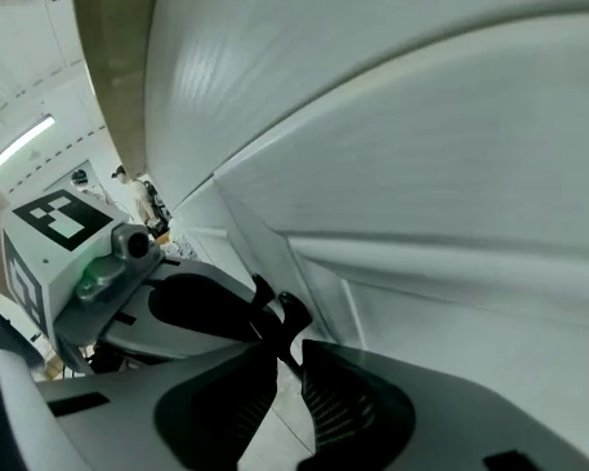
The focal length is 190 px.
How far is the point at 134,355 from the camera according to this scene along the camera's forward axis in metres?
0.080

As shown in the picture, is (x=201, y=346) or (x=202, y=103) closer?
(x=202, y=103)

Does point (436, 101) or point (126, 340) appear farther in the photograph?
point (126, 340)

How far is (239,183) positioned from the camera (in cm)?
8.8

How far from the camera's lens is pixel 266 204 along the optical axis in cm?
8.1

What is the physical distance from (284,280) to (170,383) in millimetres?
71

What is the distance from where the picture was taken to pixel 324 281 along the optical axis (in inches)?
3.29

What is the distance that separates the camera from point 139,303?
0.103 metres

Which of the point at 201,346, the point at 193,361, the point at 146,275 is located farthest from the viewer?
the point at 146,275

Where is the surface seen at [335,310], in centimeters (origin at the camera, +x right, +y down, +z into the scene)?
(1.7, 3.0, 7.5)

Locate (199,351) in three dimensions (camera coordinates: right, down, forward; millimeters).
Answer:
(-54, 65, 92)

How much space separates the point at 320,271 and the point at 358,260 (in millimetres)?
22

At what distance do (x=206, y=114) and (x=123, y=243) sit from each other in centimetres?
10.7

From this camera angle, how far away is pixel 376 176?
0.041m

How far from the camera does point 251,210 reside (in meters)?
0.093

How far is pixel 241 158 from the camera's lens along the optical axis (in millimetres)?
76

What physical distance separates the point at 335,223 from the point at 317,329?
0.074 m
